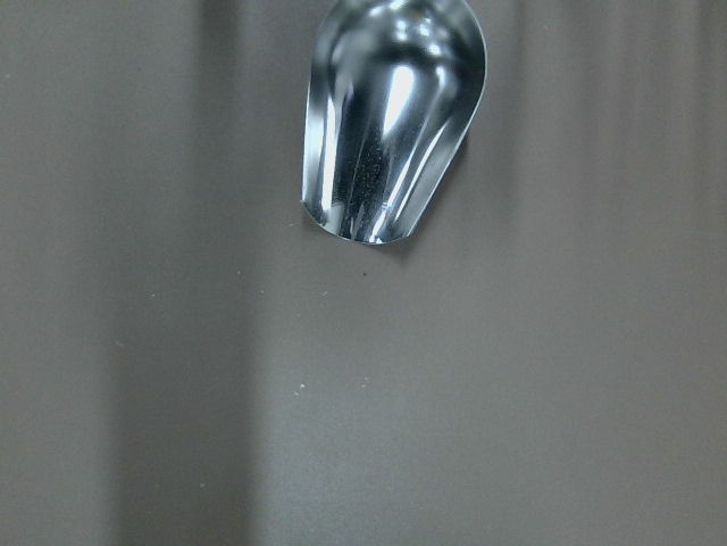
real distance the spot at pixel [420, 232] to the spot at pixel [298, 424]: 14.3cm.
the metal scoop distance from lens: 30.0cm.
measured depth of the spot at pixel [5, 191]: 31.6cm.
